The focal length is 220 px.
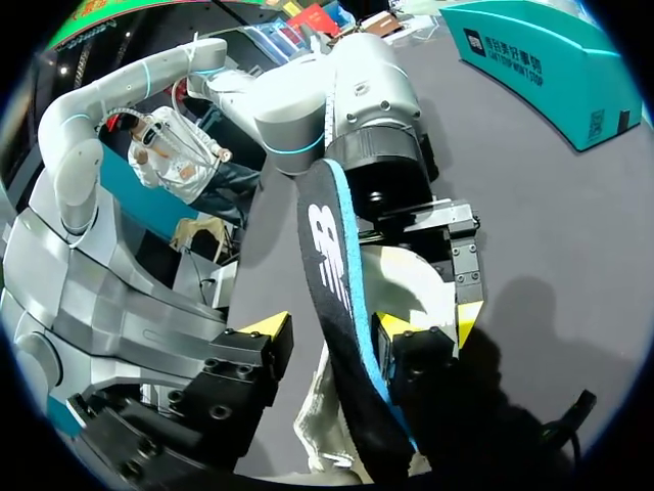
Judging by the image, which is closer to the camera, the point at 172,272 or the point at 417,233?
the point at 417,233

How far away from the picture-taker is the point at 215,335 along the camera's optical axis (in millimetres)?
599

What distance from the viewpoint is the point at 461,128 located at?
0.24 metres

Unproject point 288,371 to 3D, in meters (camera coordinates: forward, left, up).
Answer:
(0.234, 0.055, -0.175)

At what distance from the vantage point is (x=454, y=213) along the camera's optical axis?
139mm

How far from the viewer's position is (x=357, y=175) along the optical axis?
0.12 metres

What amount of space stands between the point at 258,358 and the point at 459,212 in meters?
0.15

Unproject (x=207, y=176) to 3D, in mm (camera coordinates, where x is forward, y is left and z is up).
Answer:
(1158, 770, 367)

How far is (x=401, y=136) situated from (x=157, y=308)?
0.73m

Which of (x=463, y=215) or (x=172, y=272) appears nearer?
(x=463, y=215)

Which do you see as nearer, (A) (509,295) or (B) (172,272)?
(A) (509,295)

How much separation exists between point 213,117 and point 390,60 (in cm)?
193.5

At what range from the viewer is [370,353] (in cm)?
7.9

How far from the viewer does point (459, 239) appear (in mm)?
144

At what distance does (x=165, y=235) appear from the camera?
1.67m

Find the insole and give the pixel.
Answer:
(337, 308)

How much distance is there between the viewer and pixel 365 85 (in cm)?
17.1

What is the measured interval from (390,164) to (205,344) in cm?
70.4
